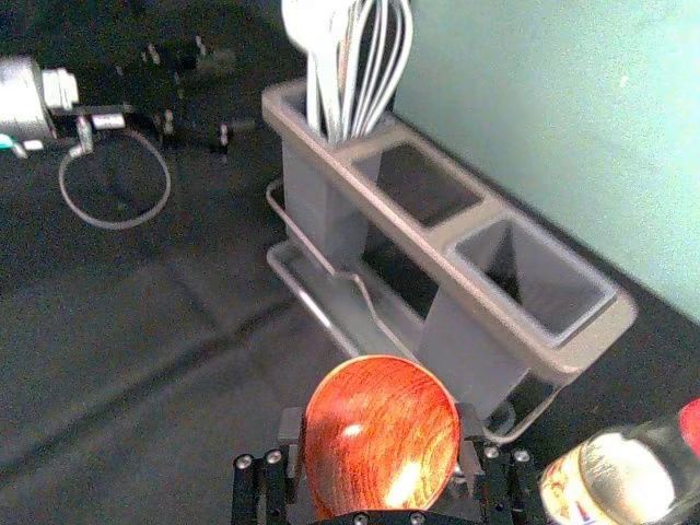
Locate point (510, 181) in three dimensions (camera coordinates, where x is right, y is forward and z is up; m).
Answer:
(0.321, 0.856, 0.165)

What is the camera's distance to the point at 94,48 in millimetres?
621

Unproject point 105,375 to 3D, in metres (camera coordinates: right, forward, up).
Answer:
(-0.175, 0.307, -0.081)

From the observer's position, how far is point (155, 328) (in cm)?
33.7

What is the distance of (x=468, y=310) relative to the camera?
0.200 metres

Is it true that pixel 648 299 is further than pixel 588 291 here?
Yes

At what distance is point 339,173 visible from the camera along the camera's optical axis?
238mm

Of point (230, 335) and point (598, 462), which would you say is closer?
point (598, 462)

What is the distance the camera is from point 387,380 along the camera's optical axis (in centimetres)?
16.2

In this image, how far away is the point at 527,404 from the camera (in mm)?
330

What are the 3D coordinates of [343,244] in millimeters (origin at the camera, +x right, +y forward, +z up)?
(-4, 330, 15)

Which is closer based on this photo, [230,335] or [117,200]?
[230,335]

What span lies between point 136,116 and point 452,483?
0.357 m

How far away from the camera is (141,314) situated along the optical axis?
0.344 metres

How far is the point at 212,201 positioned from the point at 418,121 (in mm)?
664

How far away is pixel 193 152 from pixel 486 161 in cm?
61.0

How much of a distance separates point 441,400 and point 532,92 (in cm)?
72.7

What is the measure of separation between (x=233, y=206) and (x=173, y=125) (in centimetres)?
11.0

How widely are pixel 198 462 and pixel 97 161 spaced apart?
34.2 cm

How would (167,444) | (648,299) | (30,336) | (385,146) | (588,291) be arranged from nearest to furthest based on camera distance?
1. (588,291)
2. (385,146)
3. (167,444)
4. (30,336)
5. (648,299)

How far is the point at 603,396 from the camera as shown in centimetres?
34.1

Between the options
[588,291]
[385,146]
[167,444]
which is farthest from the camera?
[167,444]

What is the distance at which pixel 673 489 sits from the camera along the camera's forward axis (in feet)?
0.606
